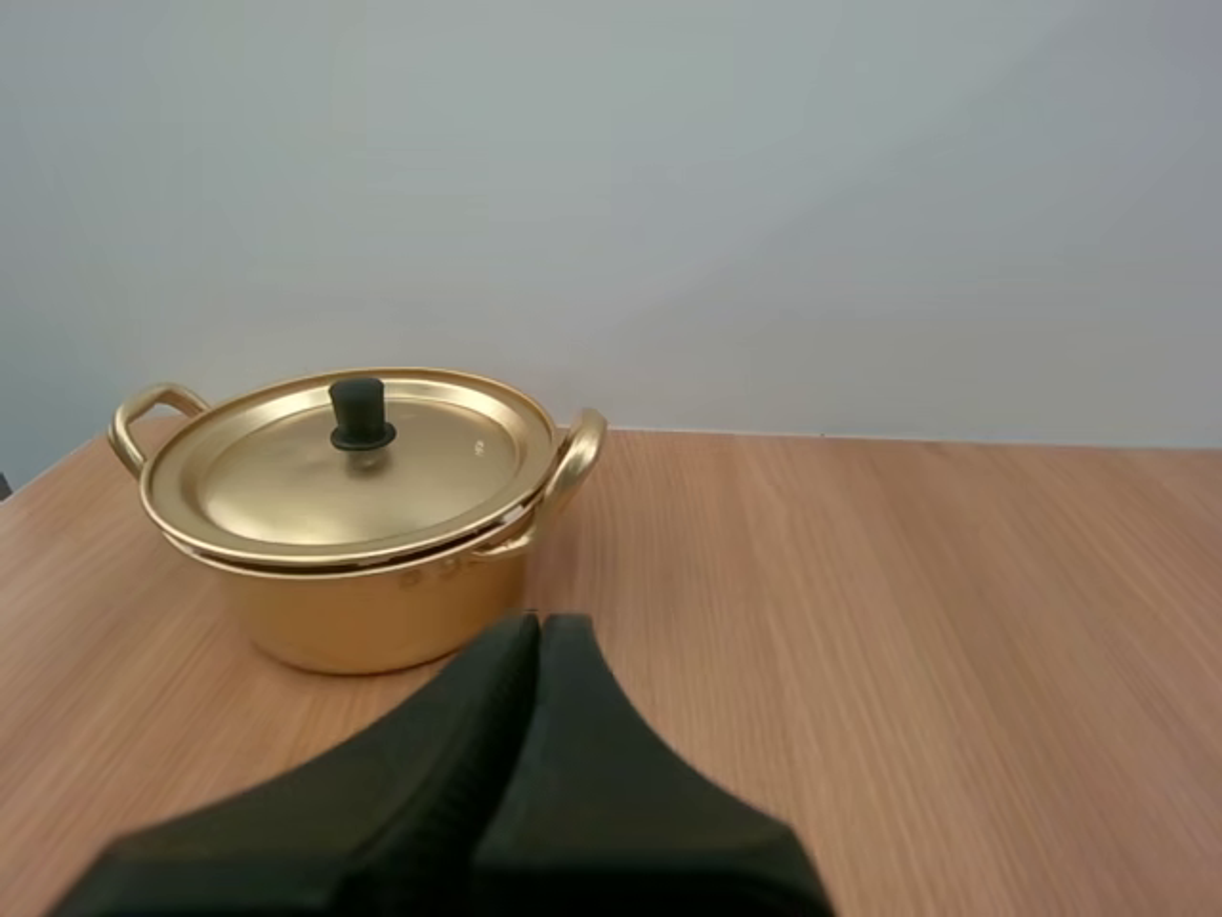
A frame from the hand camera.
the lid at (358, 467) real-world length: 16.1 cm
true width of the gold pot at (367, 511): 14.2 cm
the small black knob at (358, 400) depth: 30.7 cm
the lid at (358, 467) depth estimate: 30.6 cm
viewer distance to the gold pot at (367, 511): 27.9 cm
